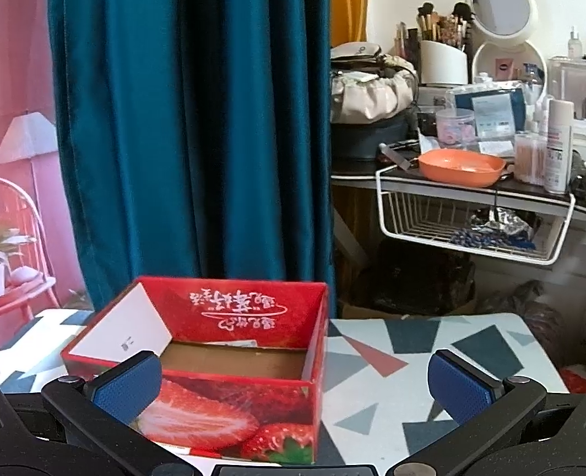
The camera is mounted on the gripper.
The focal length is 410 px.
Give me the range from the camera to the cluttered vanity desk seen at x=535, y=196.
57.1 centimeters

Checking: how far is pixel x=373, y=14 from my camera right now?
101.2 centimeters

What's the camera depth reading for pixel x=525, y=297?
107.9 centimeters

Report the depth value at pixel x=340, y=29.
98.4 centimeters

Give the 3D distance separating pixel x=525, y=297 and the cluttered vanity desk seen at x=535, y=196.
64.2 centimeters

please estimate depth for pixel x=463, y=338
63.4 centimeters

